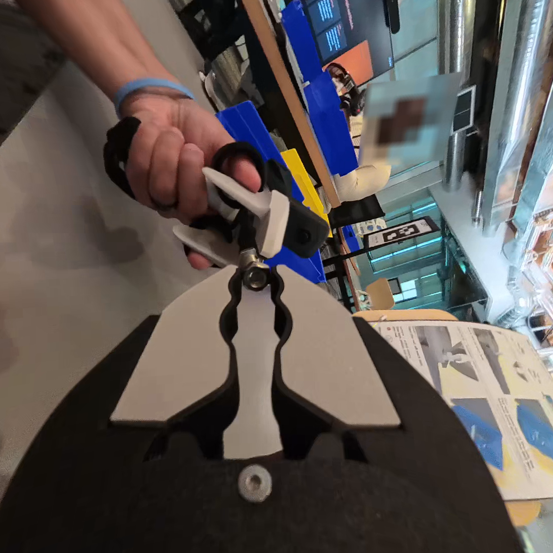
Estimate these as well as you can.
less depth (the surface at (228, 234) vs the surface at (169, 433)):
the surface at (169, 433)
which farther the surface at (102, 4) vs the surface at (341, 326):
the surface at (102, 4)
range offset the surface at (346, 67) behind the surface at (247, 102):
3103 mm
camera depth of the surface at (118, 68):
238 mm
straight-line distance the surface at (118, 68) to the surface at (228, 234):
178 mm
